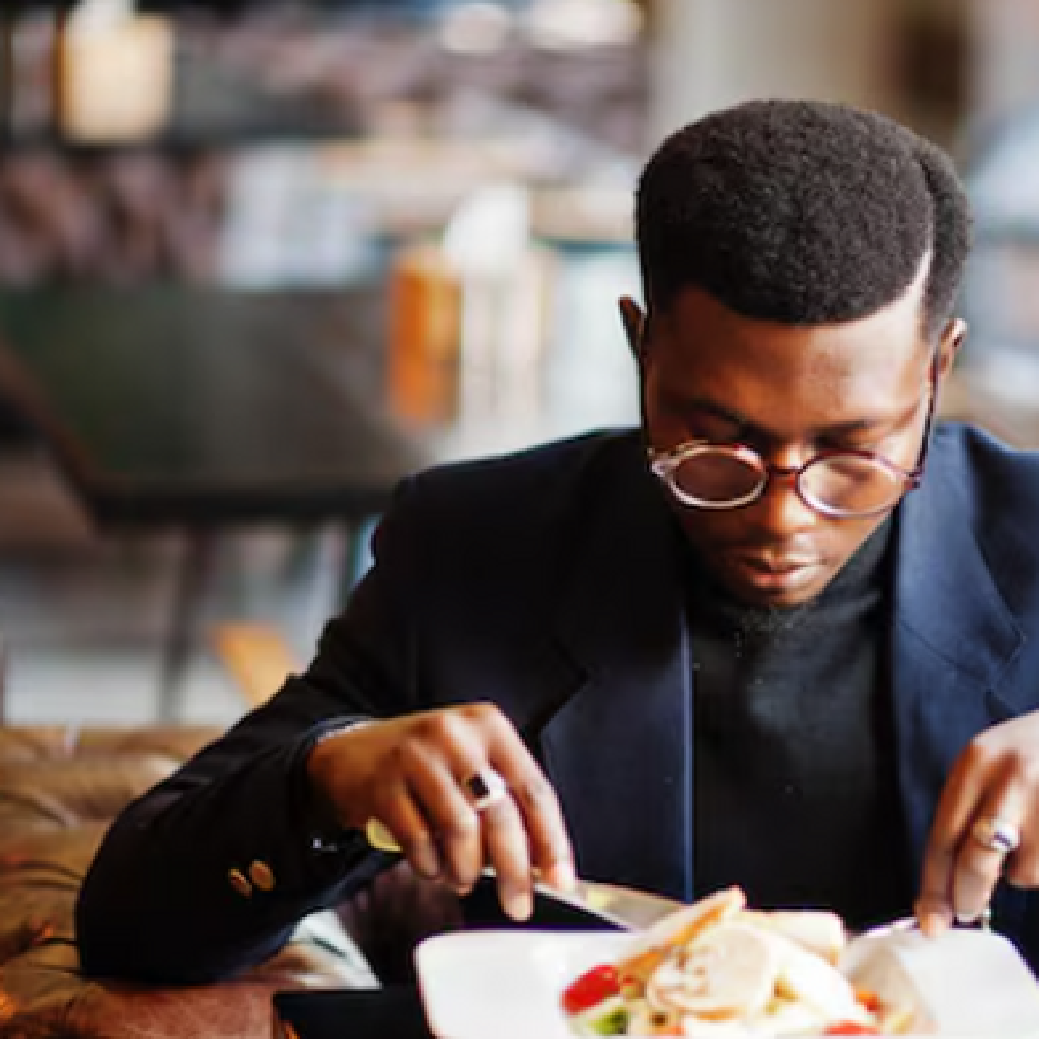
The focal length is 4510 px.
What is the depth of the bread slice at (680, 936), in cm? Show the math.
Edges: (620, 973), (738, 888)
True size ≈ 6.7 cm
Apparent size = sqrt((738 - 620)^2 + (973 - 888)^2) = 145 px
Depth = focal length * true size / apparent size = 4510 * 6.7 / 145 = 208.4 cm
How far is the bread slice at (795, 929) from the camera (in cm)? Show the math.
Edges: (743, 912), (840, 962)
True size ≈ 5.1 cm
Apparent size = sqrt((840 - 743)^2 + (962 - 912)^2) = 109 px
Depth = focal length * true size / apparent size = 4510 * 5.1 / 109 = 211.0 cm
